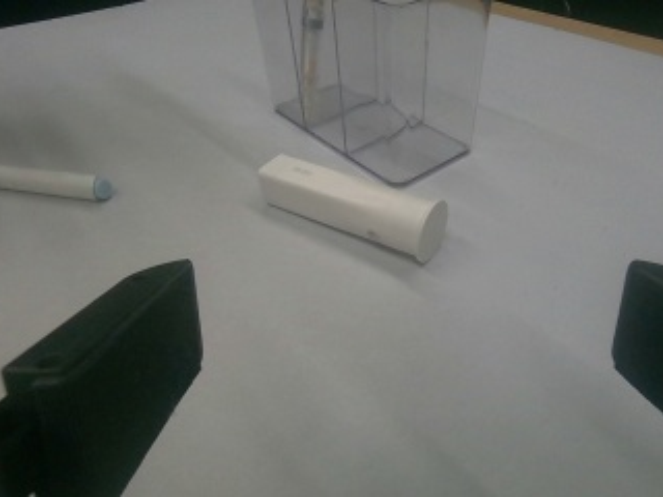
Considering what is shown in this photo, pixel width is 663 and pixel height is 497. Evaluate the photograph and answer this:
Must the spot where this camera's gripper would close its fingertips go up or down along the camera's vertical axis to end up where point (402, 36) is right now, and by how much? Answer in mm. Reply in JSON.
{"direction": "up", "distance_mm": 92}

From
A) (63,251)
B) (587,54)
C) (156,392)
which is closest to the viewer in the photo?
(156,392)

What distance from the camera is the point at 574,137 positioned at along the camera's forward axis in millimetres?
253

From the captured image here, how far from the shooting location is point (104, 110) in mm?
321

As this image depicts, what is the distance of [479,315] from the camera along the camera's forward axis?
0.17 meters

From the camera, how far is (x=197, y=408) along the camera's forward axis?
14.8 cm

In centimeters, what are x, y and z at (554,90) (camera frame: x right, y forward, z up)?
(15.3, 29.9, 10.9)

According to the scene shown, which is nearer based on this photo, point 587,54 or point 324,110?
point 324,110

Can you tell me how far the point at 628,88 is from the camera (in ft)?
0.97

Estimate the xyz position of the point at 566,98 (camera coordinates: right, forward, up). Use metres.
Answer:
(0.157, 0.289, 0.100)

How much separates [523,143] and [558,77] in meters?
0.10

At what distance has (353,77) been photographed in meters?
0.21

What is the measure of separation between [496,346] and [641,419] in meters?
0.05

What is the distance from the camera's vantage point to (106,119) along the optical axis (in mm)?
311

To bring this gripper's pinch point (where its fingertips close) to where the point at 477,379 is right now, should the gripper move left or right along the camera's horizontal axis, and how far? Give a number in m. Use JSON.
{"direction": "right", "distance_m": 0.033}

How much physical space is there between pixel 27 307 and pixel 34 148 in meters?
0.15

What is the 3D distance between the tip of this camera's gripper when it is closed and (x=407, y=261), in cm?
8.0

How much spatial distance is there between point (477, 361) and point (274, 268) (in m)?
0.09

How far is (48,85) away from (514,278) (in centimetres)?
37.2

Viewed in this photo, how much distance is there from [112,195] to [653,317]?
0.797ft

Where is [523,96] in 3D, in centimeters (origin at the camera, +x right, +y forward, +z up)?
(12.9, 29.5, 10.3)

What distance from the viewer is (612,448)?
0.13 meters

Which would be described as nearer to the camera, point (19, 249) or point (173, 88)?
point (19, 249)

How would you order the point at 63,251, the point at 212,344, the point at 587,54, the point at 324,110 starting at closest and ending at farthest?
the point at 212,344
the point at 63,251
the point at 324,110
the point at 587,54

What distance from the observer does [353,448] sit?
0.440ft

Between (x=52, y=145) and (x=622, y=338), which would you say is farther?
(x=52, y=145)

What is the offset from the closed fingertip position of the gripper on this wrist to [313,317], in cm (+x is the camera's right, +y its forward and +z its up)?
(-2.2, 6.0, -2.0)
